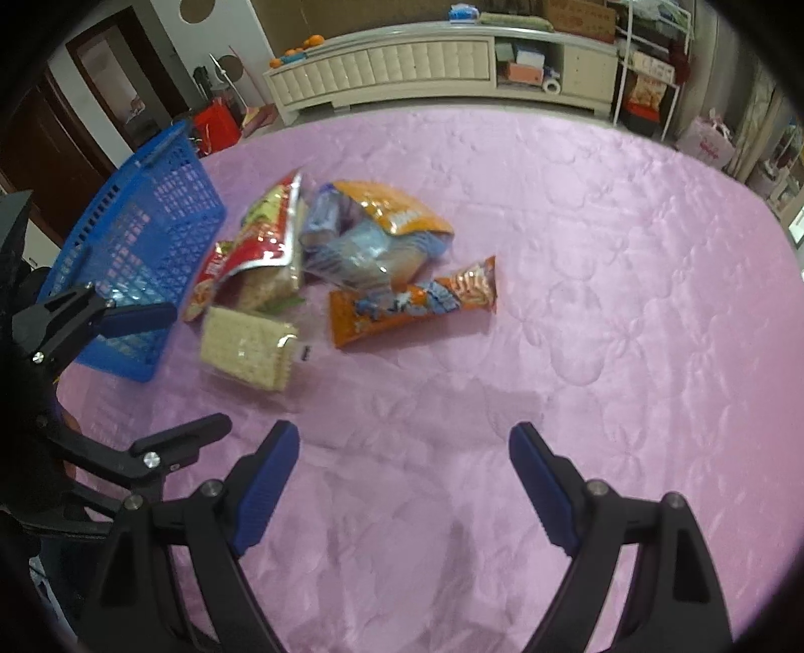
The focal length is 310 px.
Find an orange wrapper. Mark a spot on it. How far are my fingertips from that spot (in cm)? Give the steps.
Where the fingertips would meet: pixel (406, 425), depth ~ 12.9 cm
Orange wrapper: pixel (356, 316), depth ~ 18.4 cm
Forward = object depth - fingertip depth = 18.4 - 12.9 = 5.5 cm
Right of the fingertips ~ -3.0 cm
Down from the fingertips ~ -5.1 cm
Distance = sqrt(forward**2 + right**2 + down**2) = sqrt(5.5**2 + (-3.0)**2 + (-5.1)**2) = 8.1 cm
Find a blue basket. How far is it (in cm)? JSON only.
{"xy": [157, 230], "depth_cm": 30.0}
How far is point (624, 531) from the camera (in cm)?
4.9
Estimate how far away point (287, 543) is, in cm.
13.7
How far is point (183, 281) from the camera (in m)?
0.245
